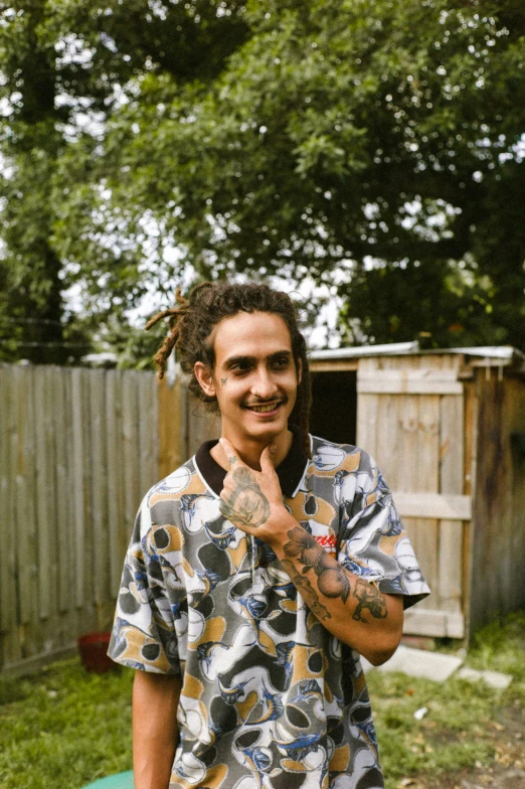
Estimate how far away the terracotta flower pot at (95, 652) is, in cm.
460.2
